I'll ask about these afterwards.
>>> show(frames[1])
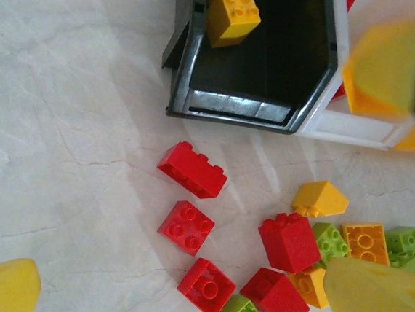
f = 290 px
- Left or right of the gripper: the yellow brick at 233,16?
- Right.
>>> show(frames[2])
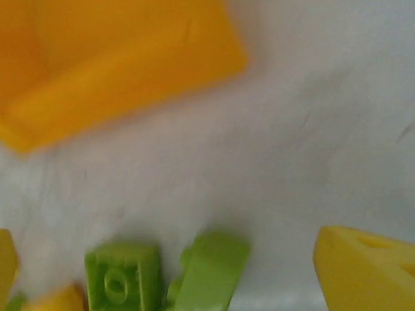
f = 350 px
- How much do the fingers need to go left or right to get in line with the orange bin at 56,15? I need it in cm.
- Left by 5.9 cm.
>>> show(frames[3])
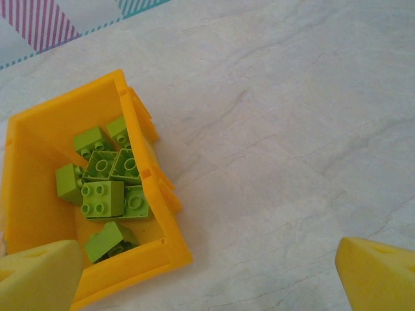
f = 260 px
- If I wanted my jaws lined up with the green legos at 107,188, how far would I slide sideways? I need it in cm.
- Left by 8.9 cm.
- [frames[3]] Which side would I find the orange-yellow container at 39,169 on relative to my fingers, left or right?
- Left.
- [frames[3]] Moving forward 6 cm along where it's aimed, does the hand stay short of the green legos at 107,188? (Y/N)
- Y.
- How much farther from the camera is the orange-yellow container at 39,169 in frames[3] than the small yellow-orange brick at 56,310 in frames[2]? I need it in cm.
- 5.6 cm.
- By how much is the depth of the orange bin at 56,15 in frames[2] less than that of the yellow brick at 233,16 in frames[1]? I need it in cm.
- 4.1 cm.
